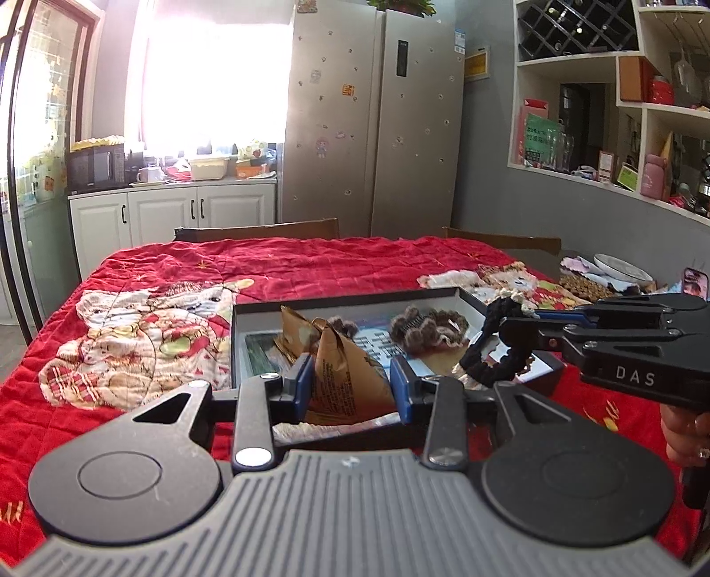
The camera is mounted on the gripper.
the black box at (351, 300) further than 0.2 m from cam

yes

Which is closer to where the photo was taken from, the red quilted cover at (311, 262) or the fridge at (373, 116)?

The red quilted cover is nearer.

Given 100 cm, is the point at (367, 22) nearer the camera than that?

no

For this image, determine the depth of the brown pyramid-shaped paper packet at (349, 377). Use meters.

Its depth is about 0.137 m.

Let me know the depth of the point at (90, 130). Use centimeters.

Estimated at 159.8 cm.

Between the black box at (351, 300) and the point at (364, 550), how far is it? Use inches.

approx 15.2 in

